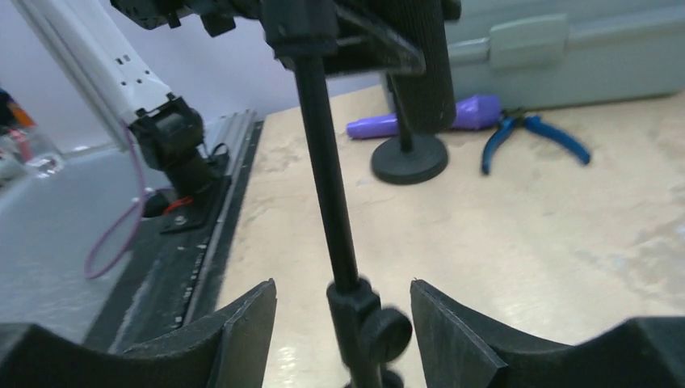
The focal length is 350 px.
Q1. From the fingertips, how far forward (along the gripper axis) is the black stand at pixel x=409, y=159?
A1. Looks like 11.9 inches.

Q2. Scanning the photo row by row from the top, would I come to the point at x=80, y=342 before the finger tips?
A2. No.

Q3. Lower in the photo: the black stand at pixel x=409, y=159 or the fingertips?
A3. In the photo, the fingertips appear lower than the black stand at pixel x=409, y=159.

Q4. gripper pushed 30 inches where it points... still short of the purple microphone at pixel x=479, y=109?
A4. no

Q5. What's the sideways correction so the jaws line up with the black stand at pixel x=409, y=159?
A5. It comes to 3.5 inches right.

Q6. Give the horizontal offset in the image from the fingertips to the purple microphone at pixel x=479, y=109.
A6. About 7.5 inches right.

